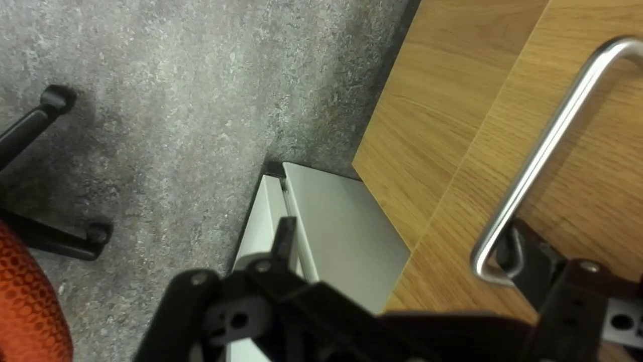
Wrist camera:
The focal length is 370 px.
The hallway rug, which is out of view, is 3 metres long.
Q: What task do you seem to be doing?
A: I seem to be gripping or reaching for a metal handle, probably to open a wooden drawer or door.
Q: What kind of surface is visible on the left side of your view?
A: A mottled grey floor
Q: Of the point at column 110, row 170 and the point at column 253, row 302, which has the smaller depth?
A: The point at column 253, row 302
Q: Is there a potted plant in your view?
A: No, there is no potted plant in view.
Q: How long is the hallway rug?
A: 3 metres
Q: Estimate depth: the floor at pixel column 176, row 101.
A: Approx. 860 mm
Q: I want to know how far the point at column 61, row 25 is from the camera.
A: Approx. 764 mm
